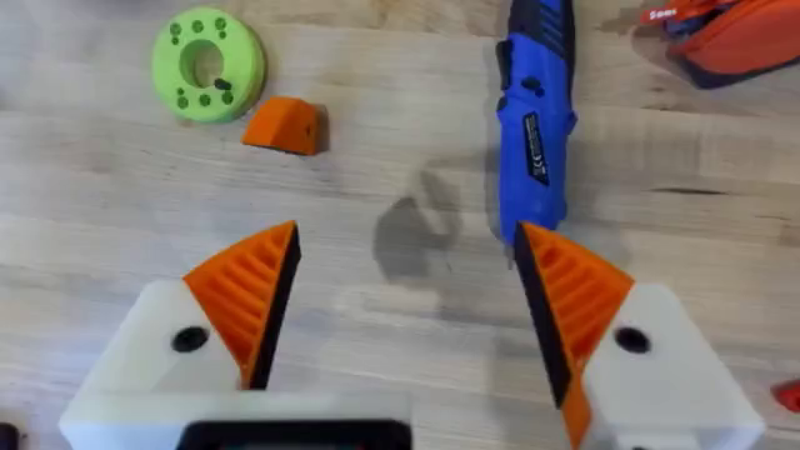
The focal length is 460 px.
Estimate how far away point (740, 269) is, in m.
0.34
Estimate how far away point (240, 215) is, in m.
0.39
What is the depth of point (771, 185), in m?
0.34
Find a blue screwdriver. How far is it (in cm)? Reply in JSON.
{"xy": [538, 116], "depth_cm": 31.2}
